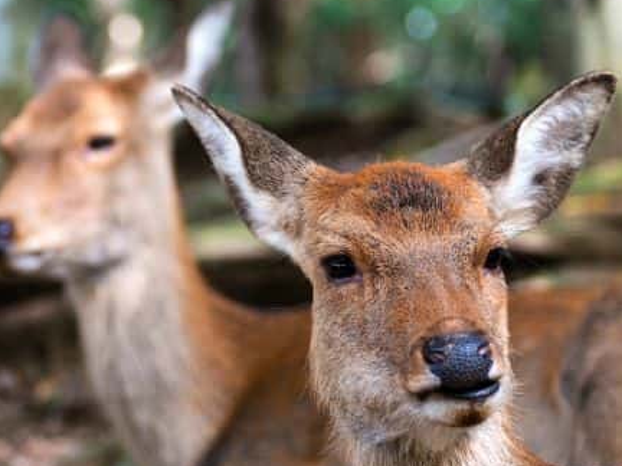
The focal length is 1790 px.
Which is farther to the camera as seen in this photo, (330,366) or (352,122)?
(352,122)

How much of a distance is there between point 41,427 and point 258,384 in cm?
232

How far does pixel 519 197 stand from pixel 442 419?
0.79 m

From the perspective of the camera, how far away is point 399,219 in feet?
13.2

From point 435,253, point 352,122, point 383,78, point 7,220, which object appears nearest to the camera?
point 435,253

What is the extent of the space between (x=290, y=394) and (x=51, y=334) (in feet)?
9.44

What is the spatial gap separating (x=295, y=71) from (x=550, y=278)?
13.2m

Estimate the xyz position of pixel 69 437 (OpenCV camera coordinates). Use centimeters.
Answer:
(-122, 104, 897)

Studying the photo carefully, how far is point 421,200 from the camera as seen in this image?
4050mm

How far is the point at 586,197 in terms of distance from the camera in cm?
809

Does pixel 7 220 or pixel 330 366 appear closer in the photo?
pixel 330 366

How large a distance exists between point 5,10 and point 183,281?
5.19 m

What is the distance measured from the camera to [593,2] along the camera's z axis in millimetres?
8825

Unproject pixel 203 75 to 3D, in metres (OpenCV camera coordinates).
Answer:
(-0.46, -0.68, 7.75)

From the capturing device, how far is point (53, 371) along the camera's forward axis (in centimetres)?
941

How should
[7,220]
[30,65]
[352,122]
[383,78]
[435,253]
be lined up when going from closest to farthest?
1. [435,253]
2. [7,220]
3. [30,65]
4. [352,122]
5. [383,78]

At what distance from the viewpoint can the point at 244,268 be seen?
9060mm

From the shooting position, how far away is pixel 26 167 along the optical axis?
7.11m

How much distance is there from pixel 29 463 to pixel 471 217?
4878 mm

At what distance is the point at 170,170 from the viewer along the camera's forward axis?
741 cm

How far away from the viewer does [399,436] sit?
3972 mm

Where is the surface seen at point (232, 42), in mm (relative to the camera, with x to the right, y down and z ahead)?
(-660, -1599, 15032)

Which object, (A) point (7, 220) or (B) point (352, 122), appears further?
(B) point (352, 122)
